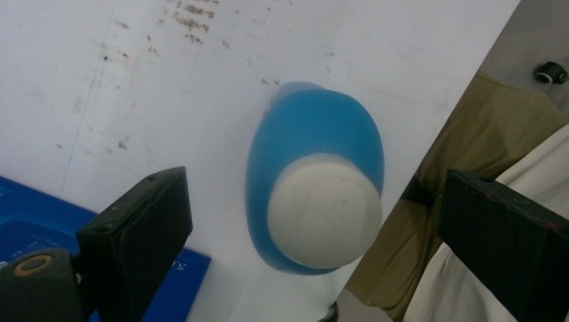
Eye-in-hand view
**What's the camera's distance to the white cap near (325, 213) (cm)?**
around 7.7 cm

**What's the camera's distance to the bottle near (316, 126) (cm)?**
around 9.6 cm

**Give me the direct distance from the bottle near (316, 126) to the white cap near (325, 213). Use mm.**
around 32 mm

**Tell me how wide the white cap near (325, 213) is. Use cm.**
around 3.1 cm

